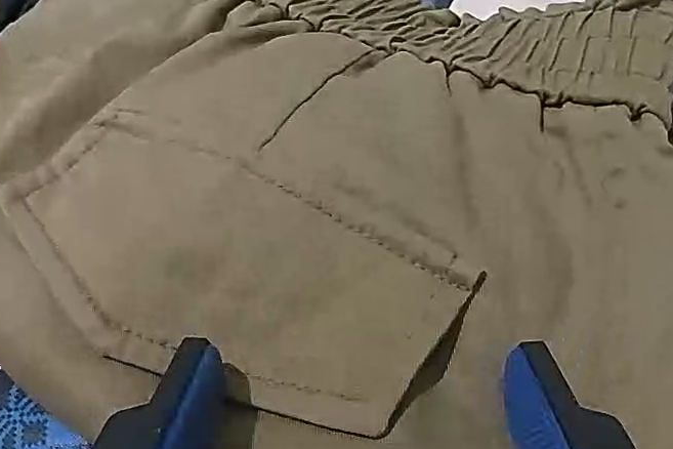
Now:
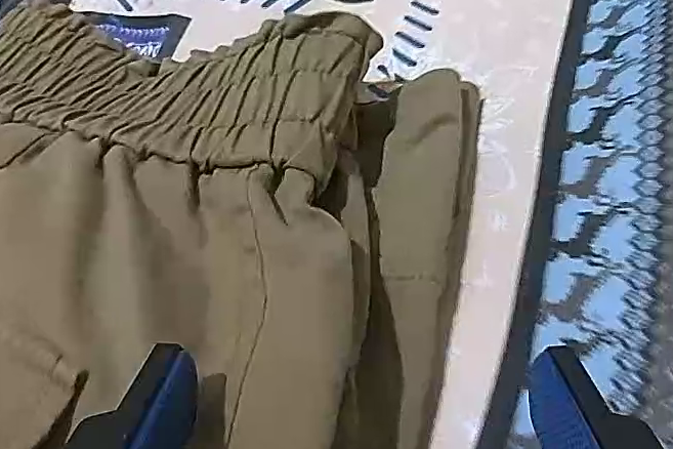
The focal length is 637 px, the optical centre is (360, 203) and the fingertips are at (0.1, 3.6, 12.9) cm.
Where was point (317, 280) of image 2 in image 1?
out of view
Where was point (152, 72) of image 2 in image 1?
[453, 22]
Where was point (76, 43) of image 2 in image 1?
out of view
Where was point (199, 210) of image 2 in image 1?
[550, 137]
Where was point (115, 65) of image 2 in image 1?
[414, 8]
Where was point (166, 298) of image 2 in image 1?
[551, 204]
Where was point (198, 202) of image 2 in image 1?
[546, 130]
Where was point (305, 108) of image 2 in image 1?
[651, 67]
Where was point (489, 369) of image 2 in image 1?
out of view
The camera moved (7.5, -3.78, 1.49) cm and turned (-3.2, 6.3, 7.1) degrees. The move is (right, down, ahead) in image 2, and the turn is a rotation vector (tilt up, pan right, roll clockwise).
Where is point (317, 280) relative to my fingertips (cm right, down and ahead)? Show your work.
Same point in image 1: out of view, so can't triangulate
Depth by eye ≈ 14.1 cm
Right of the camera = (x - centre x) × depth / focal length = (317 - 360) × 14.1 / 637 = -1.0 cm
Down from the camera = (y - centre y) × depth / focal length = (280 - 203) × 14.1 / 637 = 1.7 cm
From the fingertips = (right, down, depth) - fingertips = (-1.0, 1.7, 14.1) - (0.1, 3.6, 12.9) = (-1.1, -1.9, 1.2) cm
Would the fingertips close on that exact spot? no
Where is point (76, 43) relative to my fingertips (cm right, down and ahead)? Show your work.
Same point in image 1: out of view, so can't triangulate
Depth by eye ≈ 20.9 cm
Right of the camera ≈ -10.3 cm
Down from the camera ≈ -5.8 cm
From the fingertips = (right, down, depth) - fingertips = (-10.3, -5.8, 20.9) - (0.1, 3.6, 12.9) = (-10.4, -9.4, 8.0) cm
Would the fingertips close on that exact spot? no
